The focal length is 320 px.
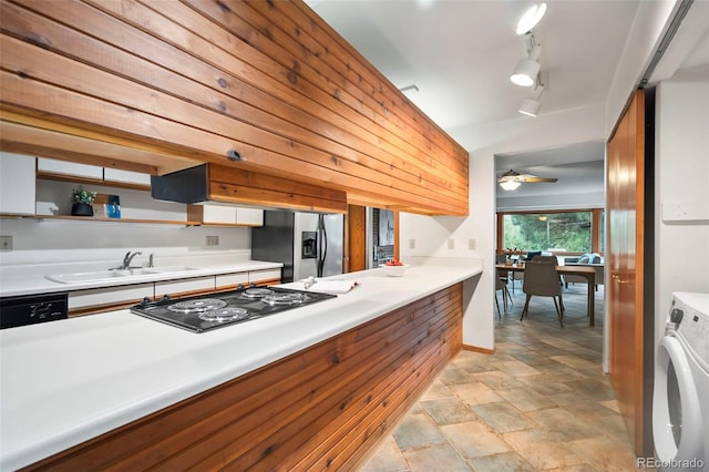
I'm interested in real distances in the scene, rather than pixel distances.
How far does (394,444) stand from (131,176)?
2922 mm

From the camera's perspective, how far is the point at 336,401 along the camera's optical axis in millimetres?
1519

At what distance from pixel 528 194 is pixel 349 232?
5848 millimetres

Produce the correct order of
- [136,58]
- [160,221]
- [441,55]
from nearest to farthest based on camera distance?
[136,58]
[441,55]
[160,221]

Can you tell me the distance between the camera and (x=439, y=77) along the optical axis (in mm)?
2490

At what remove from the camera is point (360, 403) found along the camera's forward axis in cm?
170

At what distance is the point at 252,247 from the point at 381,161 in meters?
2.88

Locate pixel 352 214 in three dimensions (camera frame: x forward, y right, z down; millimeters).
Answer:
(5414, -28, -360)

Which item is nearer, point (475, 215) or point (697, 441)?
point (697, 441)

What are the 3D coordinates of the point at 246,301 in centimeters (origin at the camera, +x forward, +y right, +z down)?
(159, -53, 32)

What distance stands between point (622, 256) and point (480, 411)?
4.70 ft

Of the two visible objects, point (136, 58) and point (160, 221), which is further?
point (160, 221)

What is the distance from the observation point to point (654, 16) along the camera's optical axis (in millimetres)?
1490

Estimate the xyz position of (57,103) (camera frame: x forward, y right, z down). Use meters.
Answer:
(0.70, -0.64, -0.29)

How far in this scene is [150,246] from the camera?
3248mm

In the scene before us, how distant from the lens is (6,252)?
2422 millimetres

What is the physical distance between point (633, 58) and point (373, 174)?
163 cm

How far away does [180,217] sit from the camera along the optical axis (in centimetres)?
339

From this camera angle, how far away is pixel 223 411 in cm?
101

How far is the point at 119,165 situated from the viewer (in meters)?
1.17

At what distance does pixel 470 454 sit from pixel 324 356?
1.16 meters

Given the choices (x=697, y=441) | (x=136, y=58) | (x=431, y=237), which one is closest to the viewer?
(x=136, y=58)

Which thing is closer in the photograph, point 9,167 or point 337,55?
point 337,55
